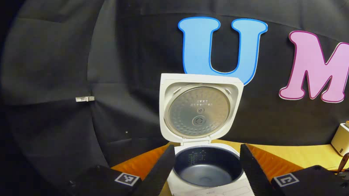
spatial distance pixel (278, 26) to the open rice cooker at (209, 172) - 0.644 meters
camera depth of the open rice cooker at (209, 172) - 0.421 meters
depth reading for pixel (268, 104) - 0.461 meters
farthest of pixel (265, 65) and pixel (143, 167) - pixel (265, 65)
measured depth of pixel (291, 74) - 0.367 meters
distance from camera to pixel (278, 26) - 0.325 meters
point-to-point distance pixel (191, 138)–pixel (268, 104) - 0.331 meters
